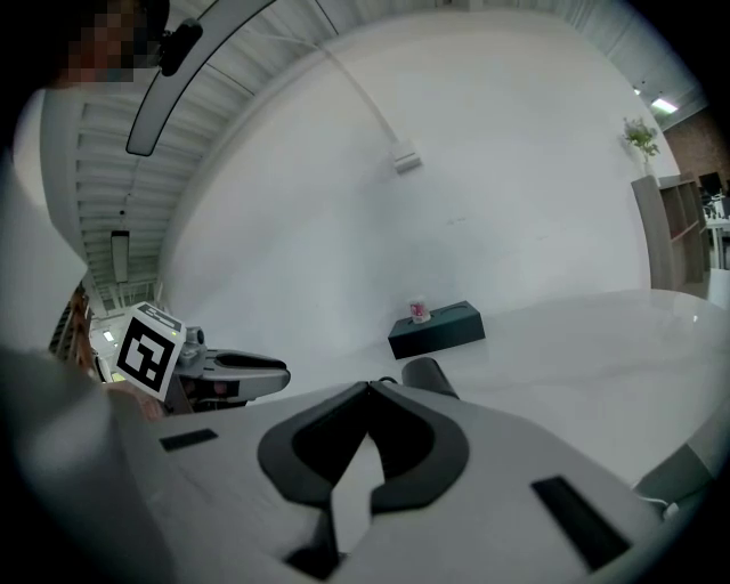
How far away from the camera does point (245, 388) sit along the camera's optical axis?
14.3 centimetres

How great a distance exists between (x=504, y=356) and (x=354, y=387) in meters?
0.343

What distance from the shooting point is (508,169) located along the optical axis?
39.5cm

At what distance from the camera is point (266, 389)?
160 mm

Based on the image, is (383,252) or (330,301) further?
(330,301)

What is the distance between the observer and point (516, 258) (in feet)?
1.437

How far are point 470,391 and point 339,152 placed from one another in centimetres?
83.2

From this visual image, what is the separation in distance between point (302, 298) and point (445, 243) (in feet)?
1.906

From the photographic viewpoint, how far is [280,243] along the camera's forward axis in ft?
2.293

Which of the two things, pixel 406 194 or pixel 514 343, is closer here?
pixel 514 343

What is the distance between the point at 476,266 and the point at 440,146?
0.420 meters

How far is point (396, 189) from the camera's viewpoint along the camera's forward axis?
520mm

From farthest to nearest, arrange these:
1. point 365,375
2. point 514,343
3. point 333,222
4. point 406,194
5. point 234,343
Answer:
point 234,343
point 333,222
point 406,194
point 365,375
point 514,343

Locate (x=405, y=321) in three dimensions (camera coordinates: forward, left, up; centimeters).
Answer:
(53.8, -12.0, -8.8)

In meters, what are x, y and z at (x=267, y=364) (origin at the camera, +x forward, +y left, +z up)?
(0.215, 0.143, -0.101)

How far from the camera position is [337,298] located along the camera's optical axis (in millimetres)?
647

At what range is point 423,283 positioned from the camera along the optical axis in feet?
1.776

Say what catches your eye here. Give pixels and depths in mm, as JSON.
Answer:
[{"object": "dryer", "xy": [424, 373], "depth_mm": 231}]
